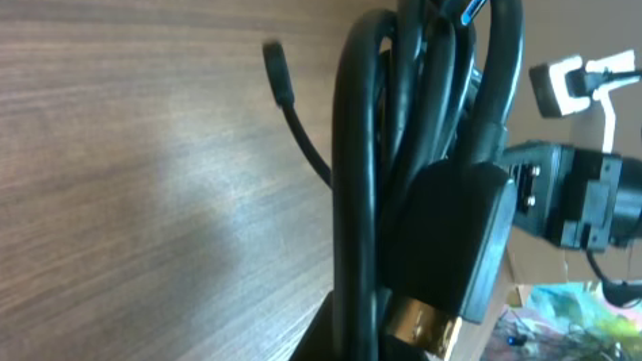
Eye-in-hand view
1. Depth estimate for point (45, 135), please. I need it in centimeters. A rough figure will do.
Roughly 27 centimeters.
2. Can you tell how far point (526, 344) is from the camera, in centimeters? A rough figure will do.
Roughly 242 centimeters from the viewpoint.
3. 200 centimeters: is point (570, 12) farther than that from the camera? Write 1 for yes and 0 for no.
0
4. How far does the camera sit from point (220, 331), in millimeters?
Point (220, 331) sits about 343 millimeters away.
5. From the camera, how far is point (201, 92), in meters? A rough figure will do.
Estimated at 0.36 meters.
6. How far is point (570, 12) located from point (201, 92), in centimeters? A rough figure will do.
Best guess: 69 centimeters.
